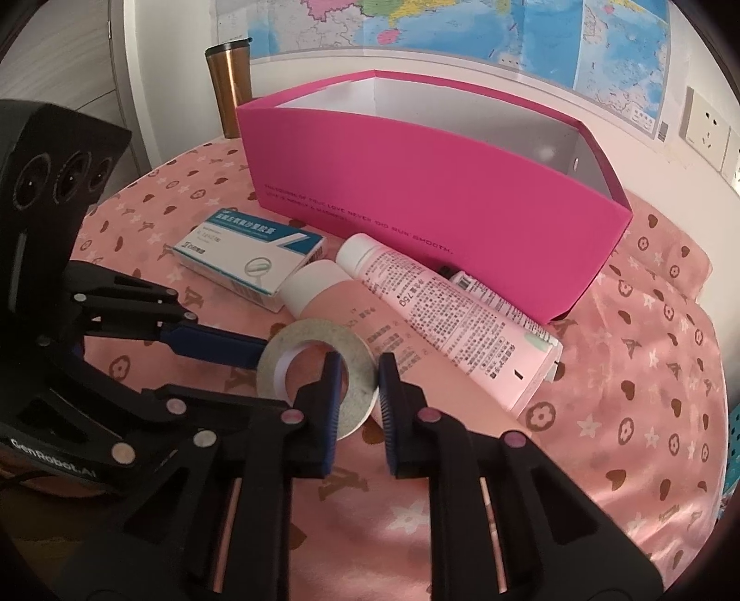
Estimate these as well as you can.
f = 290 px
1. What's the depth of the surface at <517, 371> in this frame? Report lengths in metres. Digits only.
0.130
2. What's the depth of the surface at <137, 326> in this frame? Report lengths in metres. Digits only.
0.081
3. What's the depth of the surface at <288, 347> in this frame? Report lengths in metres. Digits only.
0.127
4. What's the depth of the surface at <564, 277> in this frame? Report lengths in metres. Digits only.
0.135
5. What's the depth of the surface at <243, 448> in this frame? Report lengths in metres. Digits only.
0.062
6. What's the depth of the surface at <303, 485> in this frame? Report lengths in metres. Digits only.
0.104
